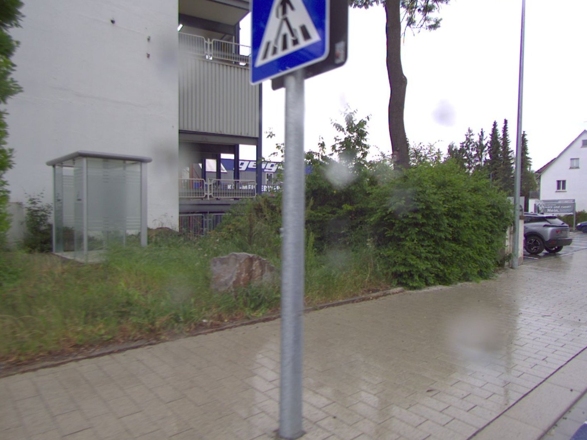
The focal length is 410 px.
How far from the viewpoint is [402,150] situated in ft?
42.7

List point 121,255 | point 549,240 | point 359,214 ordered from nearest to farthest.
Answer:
point 121,255
point 359,214
point 549,240

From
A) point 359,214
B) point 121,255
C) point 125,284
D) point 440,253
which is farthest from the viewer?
point 359,214

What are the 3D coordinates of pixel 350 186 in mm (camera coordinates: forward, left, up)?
(9586, -1327, 754)

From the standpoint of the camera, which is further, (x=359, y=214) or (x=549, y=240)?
(x=549, y=240)

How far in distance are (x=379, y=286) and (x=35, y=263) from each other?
6.14 metres

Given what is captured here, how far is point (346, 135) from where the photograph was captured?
33.3 ft

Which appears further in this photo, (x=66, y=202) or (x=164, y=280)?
(x=66, y=202)

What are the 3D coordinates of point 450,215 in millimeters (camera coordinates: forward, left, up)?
(8815, -3324, 96)

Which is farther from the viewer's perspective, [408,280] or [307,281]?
[408,280]

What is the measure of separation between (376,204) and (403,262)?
1.51 m

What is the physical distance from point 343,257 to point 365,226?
188 centimetres

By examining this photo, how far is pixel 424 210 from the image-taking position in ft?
27.1

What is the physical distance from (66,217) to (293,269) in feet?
25.9

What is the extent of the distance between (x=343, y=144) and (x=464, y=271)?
3.88 m

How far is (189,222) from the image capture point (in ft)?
92.4

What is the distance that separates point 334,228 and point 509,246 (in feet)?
17.7

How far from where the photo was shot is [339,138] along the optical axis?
949 centimetres

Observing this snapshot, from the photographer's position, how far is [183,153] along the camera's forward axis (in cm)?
2242

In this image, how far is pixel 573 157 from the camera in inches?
2151

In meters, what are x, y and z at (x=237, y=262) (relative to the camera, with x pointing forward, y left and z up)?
(5.98, 0.82, -0.61)

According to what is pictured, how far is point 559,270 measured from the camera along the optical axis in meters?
11.1

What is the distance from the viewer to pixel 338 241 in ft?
33.1
